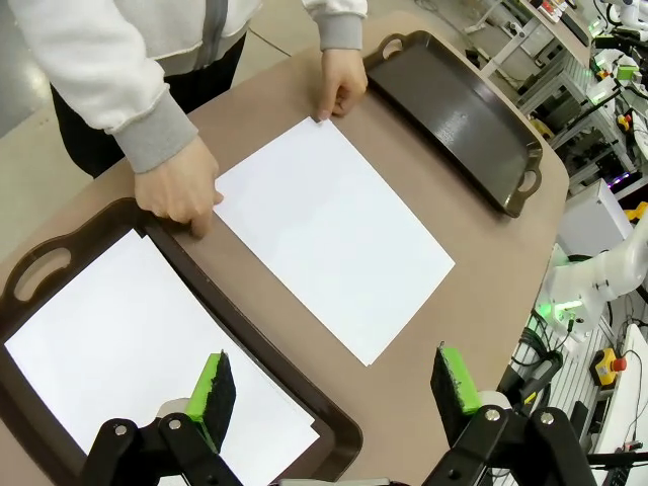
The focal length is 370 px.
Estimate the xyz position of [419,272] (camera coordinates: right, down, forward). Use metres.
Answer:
(0.134, 0.038, 0.502)

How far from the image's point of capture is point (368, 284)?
18.39 inches

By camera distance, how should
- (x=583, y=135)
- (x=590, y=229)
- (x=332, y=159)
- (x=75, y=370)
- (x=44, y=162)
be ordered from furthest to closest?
(x=583, y=135)
(x=590, y=229)
(x=44, y=162)
(x=332, y=159)
(x=75, y=370)

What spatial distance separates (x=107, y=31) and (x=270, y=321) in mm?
345

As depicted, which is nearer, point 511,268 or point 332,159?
point 332,159

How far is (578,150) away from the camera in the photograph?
1.96 m

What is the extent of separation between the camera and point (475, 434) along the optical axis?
0.291ft

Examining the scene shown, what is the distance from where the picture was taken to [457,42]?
8.303ft

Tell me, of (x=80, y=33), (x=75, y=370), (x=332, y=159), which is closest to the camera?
(x=80, y=33)

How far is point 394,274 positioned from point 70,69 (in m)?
0.45

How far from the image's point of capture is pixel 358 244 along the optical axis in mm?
482

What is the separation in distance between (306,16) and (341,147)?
6.491 feet

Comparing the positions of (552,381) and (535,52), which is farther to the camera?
(535,52)

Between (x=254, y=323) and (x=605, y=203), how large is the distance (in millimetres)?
2071

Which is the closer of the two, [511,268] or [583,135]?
[511,268]

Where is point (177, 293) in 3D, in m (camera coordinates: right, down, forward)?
(-0.159, 0.051, 0.373)

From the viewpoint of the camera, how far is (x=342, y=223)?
1.586 ft

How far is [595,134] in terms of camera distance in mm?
1904

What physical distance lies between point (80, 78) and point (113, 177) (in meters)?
0.16

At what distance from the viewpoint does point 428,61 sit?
69.7 centimetres

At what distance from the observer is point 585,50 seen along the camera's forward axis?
148.0cm

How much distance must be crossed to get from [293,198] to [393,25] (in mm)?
541

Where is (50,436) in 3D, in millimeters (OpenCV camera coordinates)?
(-290, 202, 269)
